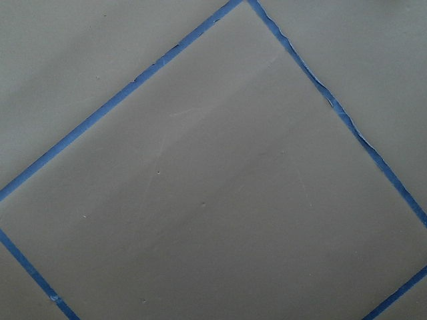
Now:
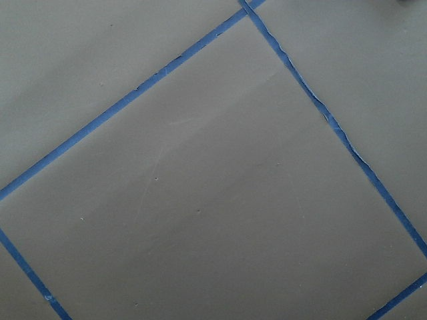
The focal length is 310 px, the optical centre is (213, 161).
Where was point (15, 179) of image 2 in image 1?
[14, 178]
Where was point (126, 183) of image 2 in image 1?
[128, 178]
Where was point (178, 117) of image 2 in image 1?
[178, 108]
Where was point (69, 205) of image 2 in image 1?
[71, 203]
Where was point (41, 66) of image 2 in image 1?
[34, 61]
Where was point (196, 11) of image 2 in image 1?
out of view
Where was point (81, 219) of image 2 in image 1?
[84, 216]
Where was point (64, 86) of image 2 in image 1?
[59, 81]
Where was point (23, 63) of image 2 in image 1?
[15, 58]
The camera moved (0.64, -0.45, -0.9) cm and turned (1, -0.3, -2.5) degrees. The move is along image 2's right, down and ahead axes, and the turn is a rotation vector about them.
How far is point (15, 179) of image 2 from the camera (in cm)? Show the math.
Same point in image 1: (14, 178)
Lens distortion: small
Corrected for the turn = (14, 178) rotated by (-1, 0.3, 2.5) degrees = (15, 175)
Shift in y = 175 - 179 = -4 px, too small to triangulate
Depth by eye ≈ 37.9 cm
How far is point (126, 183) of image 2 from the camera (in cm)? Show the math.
Same point in image 1: (128, 178)
Lens distortion: small
Corrected for the turn = (128, 178) rotated by (-1, 0.3, 2.5) degrees = (129, 180)
Shift in x = 129 - 126 = 3 px, too small to triangulate
Depth by eye ≈ 38.4 cm
